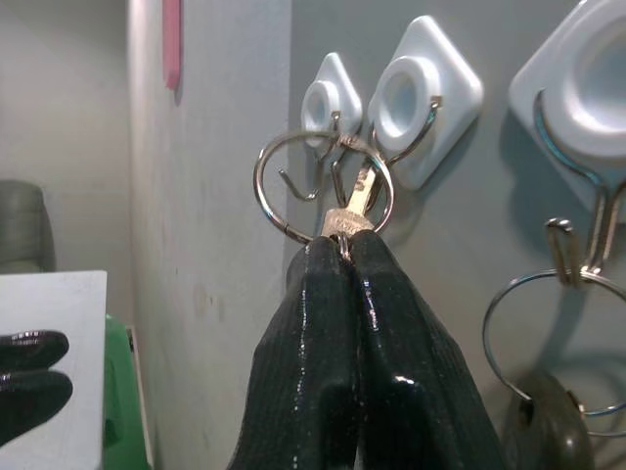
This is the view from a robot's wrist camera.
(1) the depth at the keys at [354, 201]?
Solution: 138mm
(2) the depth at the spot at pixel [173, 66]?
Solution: 530mm
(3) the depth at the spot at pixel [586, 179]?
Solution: 84mm
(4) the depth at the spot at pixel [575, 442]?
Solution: 80mm
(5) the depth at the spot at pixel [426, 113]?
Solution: 119mm
